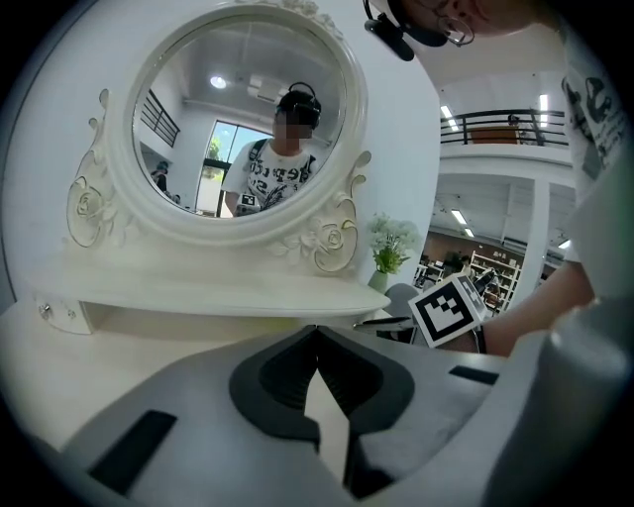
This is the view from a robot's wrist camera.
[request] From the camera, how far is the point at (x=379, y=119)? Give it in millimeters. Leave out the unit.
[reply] 339
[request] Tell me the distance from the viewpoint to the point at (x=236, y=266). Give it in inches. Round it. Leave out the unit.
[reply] 10
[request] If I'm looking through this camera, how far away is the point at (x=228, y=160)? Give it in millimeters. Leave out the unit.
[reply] 228
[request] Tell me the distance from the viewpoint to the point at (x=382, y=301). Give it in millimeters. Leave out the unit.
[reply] 295
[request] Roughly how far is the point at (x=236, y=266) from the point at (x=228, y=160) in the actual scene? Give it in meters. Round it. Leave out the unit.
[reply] 0.20
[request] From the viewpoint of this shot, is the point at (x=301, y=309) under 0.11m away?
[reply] no
